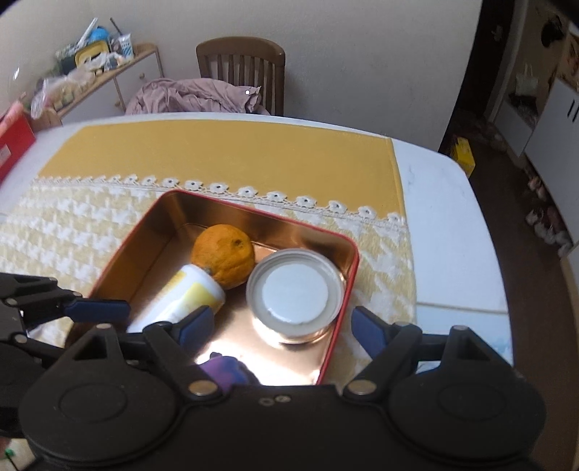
Could you estimate how far the surface at (155, 148) is from the camera? Tell me briefly.
378 millimetres from the camera.
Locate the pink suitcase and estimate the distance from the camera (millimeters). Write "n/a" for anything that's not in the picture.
n/a
Say the depth of the surface at (69, 176). Answer in a sentence.
It's about 360 millimetres away.
